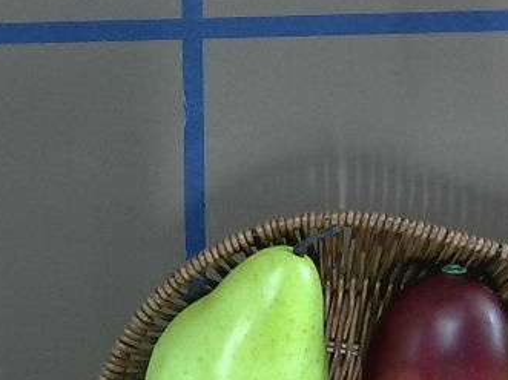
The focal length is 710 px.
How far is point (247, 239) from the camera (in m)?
0.302
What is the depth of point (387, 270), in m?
0.324
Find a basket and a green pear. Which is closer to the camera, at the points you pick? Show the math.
Basket: at (378, 255), depth: about 31.6 cm
Green pear: at (238, 366), depth: about 27.4 cm
Comparison: 27.4 < 31.6
Closer to the camera: green pear
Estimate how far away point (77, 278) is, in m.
0.350
